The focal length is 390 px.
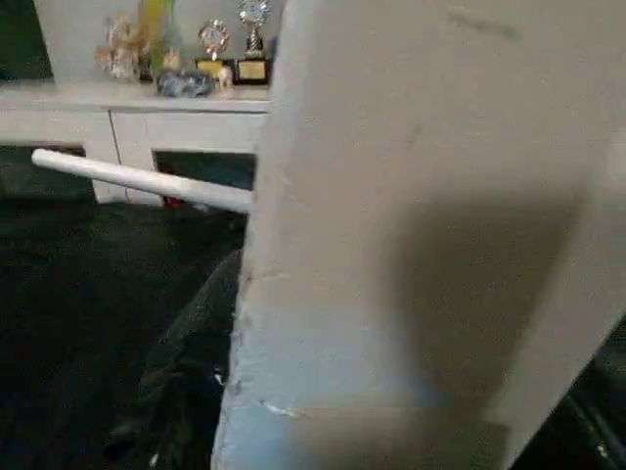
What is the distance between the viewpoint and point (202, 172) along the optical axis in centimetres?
60.6

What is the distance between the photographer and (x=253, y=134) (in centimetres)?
55.5

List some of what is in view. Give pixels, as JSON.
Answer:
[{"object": "white cabinet", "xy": [117, 108]}]
